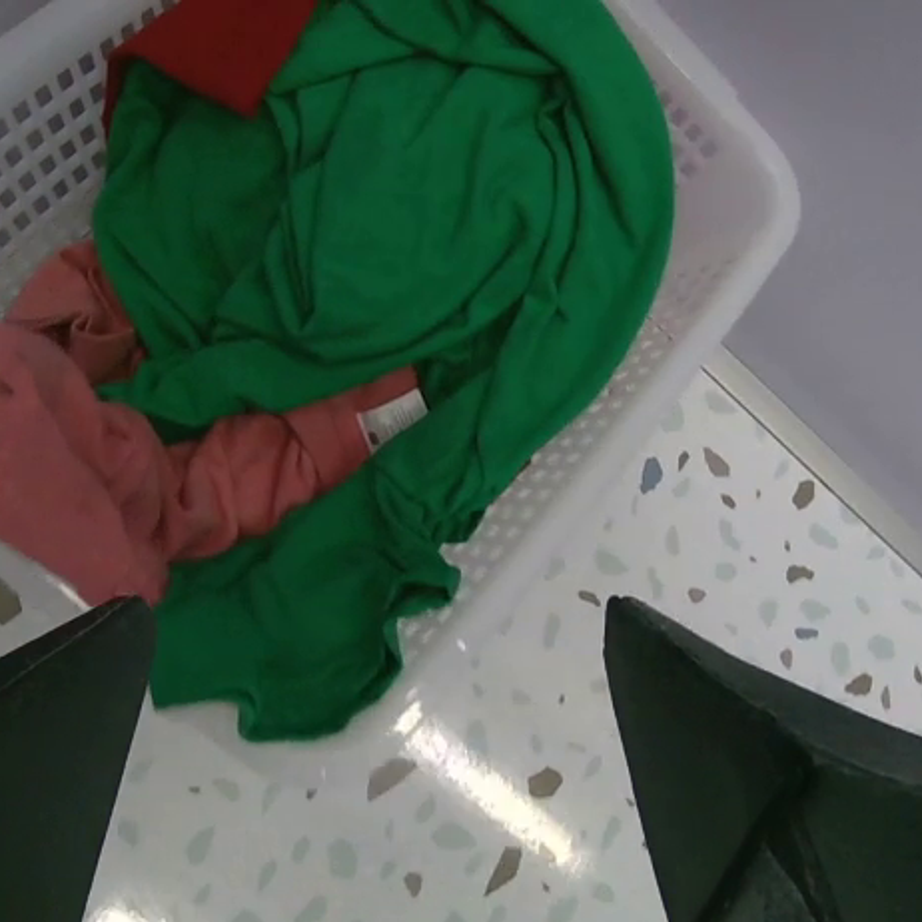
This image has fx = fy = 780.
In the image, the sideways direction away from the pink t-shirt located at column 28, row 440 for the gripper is right.
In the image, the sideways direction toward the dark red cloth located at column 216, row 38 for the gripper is left.
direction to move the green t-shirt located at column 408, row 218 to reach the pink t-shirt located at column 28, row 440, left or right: left
